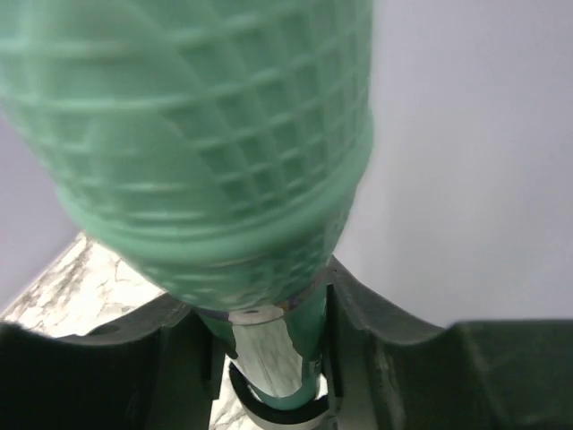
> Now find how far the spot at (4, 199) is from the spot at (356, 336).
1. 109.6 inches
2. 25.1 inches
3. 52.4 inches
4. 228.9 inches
2
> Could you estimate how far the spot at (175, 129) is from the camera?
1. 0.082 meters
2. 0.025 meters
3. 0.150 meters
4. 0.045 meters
4
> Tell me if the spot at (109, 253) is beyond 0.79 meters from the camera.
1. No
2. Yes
1
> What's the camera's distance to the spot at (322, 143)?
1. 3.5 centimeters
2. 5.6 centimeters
2
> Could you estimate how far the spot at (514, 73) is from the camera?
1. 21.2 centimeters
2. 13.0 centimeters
1
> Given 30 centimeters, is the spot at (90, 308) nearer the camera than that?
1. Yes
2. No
2
